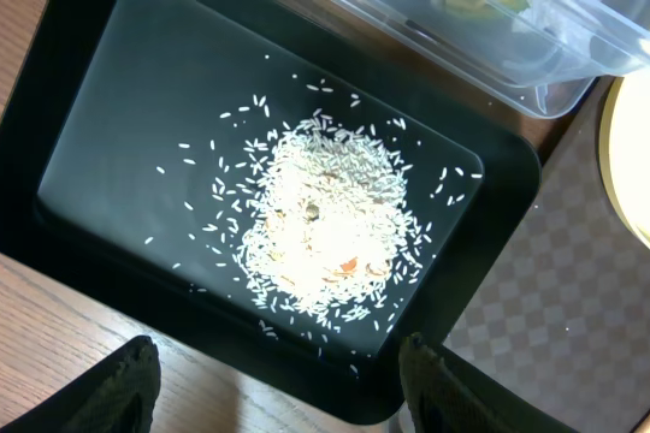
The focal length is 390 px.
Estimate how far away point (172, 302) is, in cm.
25.1
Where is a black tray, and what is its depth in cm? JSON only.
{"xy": [74, 199], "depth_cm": 25.1}
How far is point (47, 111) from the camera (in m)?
0.227
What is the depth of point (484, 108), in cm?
23.7
